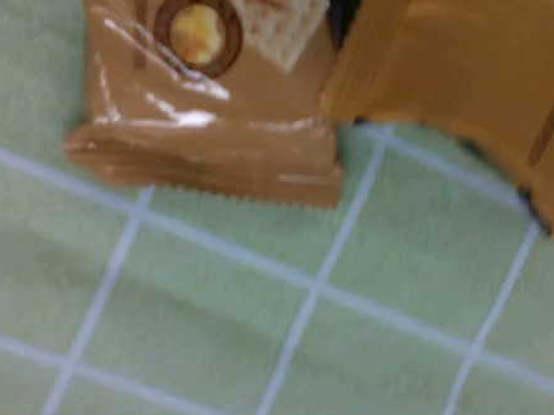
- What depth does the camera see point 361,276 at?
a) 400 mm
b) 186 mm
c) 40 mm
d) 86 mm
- b
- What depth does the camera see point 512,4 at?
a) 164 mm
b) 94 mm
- a
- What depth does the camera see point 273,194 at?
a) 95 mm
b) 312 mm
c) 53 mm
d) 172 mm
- d
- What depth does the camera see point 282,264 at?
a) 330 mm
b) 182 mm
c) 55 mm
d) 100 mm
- b
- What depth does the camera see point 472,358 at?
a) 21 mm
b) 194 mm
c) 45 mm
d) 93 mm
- b
